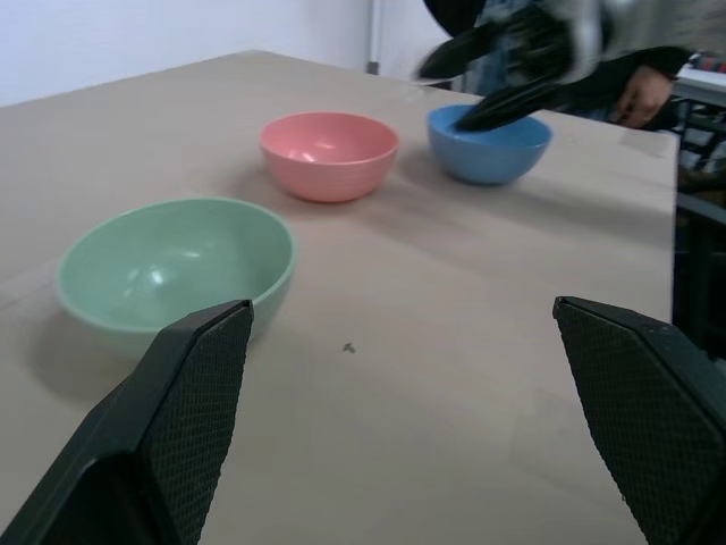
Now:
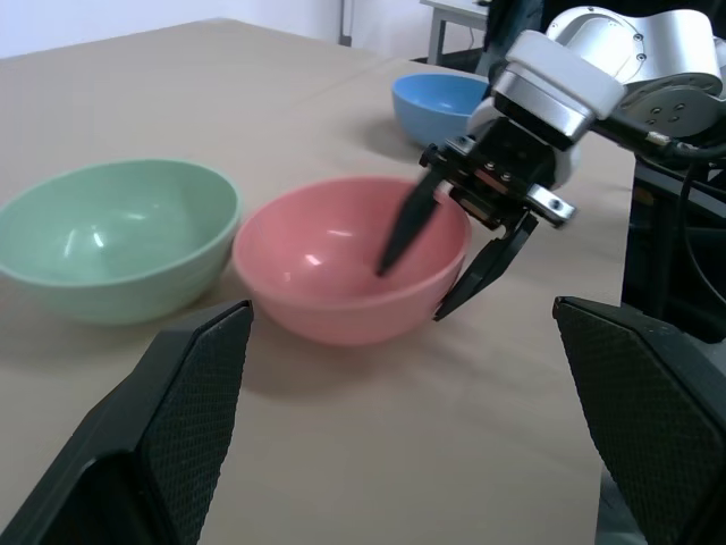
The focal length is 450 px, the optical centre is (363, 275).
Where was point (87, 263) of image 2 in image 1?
[146, 303]
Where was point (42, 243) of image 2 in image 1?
[107, 283]
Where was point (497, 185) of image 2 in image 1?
moved
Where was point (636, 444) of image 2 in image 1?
on the gripper
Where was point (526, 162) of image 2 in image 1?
moved
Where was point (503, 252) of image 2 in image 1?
moved
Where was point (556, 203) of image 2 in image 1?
moved
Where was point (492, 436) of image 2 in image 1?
[546, 480]
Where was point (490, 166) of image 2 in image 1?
moved
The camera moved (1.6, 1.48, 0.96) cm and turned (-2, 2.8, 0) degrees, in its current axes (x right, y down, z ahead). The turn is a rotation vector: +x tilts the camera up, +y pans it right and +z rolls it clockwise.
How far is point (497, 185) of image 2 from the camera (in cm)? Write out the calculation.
Match in image 1: it moved, so can't triangulate
Depth ≈ 22.0 cm
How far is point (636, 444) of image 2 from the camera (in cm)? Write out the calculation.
Match in image 1: it moves with the camera, so can't triangulate
Depth ≈ 7.2 cm
